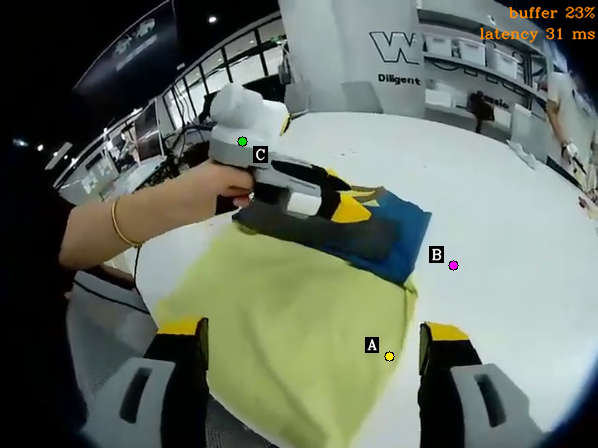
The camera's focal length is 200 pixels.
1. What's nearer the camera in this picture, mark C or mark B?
mark C
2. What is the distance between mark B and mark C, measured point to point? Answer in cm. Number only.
30.5
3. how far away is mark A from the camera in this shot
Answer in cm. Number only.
17.1
